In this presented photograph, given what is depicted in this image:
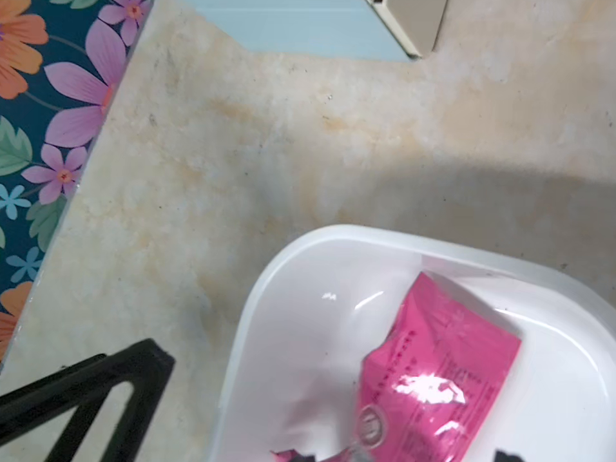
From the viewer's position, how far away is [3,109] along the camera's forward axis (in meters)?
0.434

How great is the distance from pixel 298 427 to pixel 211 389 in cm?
9.8

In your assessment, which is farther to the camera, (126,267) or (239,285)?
(126,267)

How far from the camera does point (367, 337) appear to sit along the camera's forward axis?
20.6cm

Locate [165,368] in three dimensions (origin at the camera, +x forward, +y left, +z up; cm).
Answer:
(15.2, 4.5, -4.2)

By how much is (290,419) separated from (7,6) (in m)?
0.416

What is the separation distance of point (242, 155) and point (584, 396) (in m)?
0.232

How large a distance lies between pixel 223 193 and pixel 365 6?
15.2cm

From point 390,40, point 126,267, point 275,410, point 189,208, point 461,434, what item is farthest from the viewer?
point 126,267

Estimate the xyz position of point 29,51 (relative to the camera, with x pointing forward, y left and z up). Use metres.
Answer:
(0.433, 0.242, 0.148)

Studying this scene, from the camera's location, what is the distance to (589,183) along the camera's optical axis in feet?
0.566

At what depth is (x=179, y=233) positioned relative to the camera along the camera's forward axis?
0.318 m

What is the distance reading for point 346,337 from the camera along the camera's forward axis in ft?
0.675

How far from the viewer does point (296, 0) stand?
0.210 meters

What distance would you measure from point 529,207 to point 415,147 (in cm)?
6.6

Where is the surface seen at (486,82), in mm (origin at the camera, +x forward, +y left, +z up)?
(208, -91, 70)

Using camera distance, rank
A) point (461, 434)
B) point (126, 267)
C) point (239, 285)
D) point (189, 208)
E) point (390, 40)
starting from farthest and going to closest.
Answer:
point (126, 267) > point (189, 208) > point (239, 285) > point (390, 40) > point (461, 434)

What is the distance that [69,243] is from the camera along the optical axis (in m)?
0.399

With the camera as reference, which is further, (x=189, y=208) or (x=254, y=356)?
(x=189, y=208)

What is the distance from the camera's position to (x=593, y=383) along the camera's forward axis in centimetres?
15.4

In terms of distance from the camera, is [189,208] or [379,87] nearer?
[379,87]

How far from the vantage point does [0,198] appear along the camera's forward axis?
0.451 m

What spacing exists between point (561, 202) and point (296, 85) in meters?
0.173
